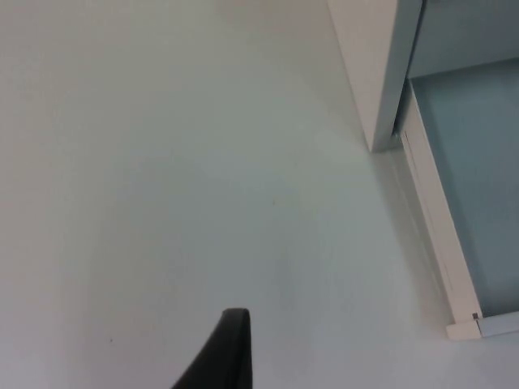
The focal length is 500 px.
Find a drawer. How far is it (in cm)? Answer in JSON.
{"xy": [460, 113], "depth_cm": 40.9}
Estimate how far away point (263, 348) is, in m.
0.388
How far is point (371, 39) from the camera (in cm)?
35.9
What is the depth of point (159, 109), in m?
0.496
